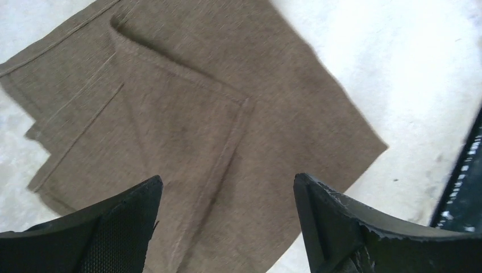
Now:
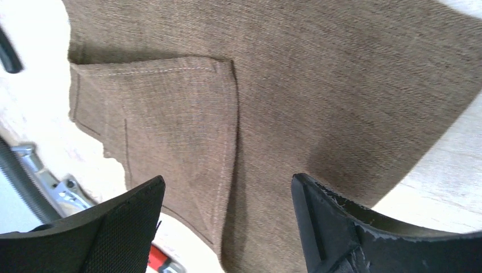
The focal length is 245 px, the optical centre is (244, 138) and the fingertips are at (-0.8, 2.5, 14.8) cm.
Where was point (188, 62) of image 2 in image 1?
[223, 88]
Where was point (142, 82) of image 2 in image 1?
[180, 84]
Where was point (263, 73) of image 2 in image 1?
[273, 118]
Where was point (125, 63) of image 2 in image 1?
[175, 63]
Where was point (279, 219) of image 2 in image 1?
[239, 233]
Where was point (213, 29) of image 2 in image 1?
[254, 77]
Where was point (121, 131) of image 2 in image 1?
[89, 115]
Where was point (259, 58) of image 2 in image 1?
[274, 108]
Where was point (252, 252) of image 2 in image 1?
[194, 269]
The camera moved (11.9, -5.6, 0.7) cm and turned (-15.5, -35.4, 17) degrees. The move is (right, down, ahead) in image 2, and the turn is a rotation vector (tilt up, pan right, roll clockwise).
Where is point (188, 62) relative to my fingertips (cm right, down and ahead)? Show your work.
Same point in image 1: (223, 88)
Lens distortion: small
With the camera's turn undone = (223, 88) rotated by (15.5, 35.4, -17) degrees = (362, -17)
Disparity in x = 362 - 188 = 174 px
Pixels from centre = 362 - 244 = 118 px
Depth = (focal length * move right - pixels from centre * move ahead) / disparity = (245 * 11.9 - 118 * 0.7) / 174 = (2915.5 - 82.6) / 174 = 2832.9 / 174 = 16.3 cm
Right of the camera = (x - centre x) * depth / focal length = (188 - 244) * 16.3 / 245 = -3.7 cm
Down from the camera = (y - centre y) * depth / focal length = (62 - 138) * 16.3 / 245 = -5.1 cm
Offset = (right, down, depth) - fingertips = (-3.7, -5.1, 16.3) - (-0.8, 2.5, 14.8) = (-2.9, -7.6, 1.5) cm
Between the fingers? no
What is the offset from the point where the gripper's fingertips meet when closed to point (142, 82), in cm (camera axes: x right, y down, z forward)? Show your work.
Same point in image 1: (180, 84)
Lens distortion: small
With the camera's turn undone = (180, 84) rotated by (15.5, 35.4, -17) degrees = (310, 6)
Disparity in x = 310 - 142 = 168 px
Pixels from centre = 310 - 244 = 66 px
Depth = (focal length * move right - pixels from centre * move ahead) / disparity = (245 * 11.9 - 66 * 0.7) / 168 = (2915.5 - 46.2) / 168 = 2869.3 / 168 = 17.1 cm
Right of the camera = (x - centre x) * depth / focal length = (142 - 244) * 17.1 / 245 = -7.1 cm
Down from the camera = (y - centre y) * depth / focal length = (82 - 138) * 17.1 / 245 = -3.9 cm
Offset = (right, down, depth) - fingertips = (-7.1, -3.9, 17.1) - (-0.8, 2.5, 14.8) = (-6.3, -6.4, 2.3) cm
Between the fingers? no
